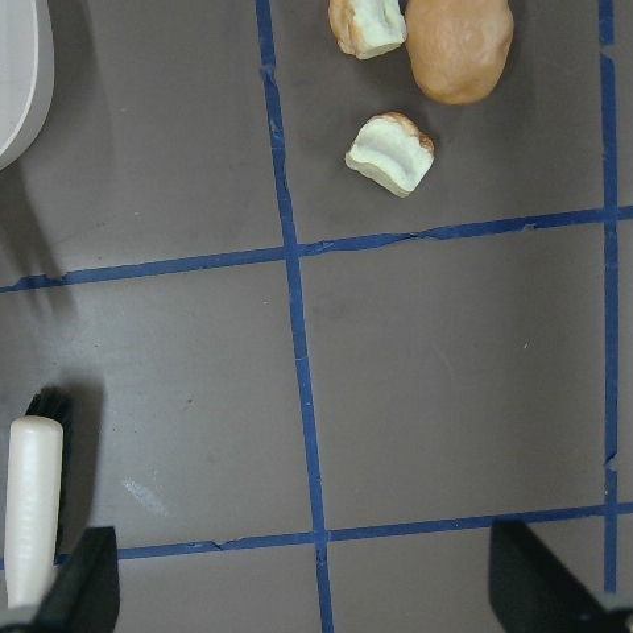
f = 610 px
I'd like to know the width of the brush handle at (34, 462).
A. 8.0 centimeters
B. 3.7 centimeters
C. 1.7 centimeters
B.
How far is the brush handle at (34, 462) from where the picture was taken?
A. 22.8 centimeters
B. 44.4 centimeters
B.
